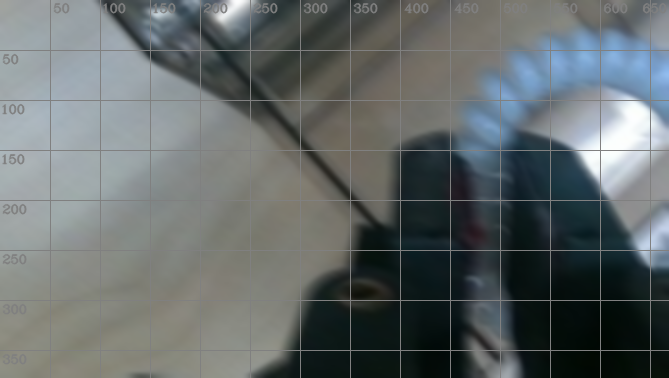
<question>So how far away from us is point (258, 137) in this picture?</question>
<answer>Roughly 9.2 inches</answer>
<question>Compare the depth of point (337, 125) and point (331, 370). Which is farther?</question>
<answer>Point (337, 125)</answer>
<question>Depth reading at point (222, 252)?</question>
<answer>Roughly 9.2 inches</answer>
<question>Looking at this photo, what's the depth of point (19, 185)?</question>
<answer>Roughly 9.4 inches</answer>
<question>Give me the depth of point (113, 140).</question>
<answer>Roughly 9.3 inches</answer>
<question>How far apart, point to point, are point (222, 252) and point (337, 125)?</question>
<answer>Roughly 2.3 inches</answer>
